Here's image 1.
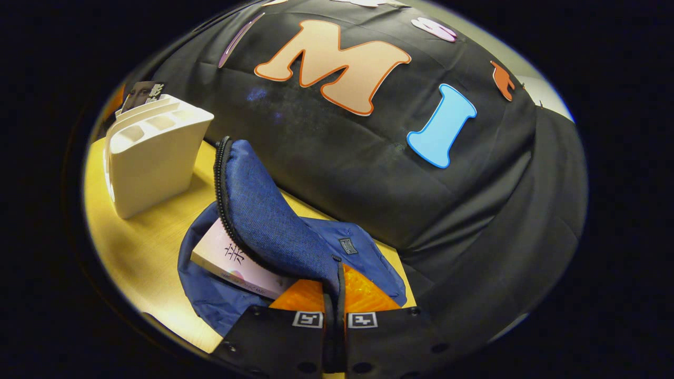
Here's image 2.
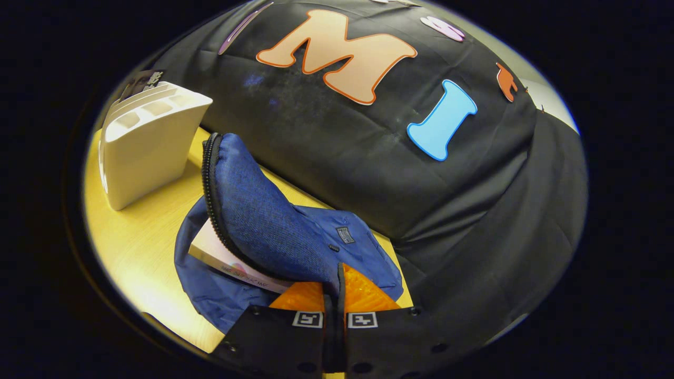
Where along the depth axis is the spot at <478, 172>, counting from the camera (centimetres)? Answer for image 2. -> 48.5
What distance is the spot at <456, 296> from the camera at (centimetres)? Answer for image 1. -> 47.9
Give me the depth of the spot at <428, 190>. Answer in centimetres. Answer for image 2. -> 52.1
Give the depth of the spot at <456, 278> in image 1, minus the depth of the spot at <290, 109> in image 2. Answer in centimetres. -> 12.8
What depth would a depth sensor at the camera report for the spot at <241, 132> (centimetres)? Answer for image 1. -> 47.0
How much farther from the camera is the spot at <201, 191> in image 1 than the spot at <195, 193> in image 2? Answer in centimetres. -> 4.6
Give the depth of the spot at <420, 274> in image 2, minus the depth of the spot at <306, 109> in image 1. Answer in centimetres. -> 25.9
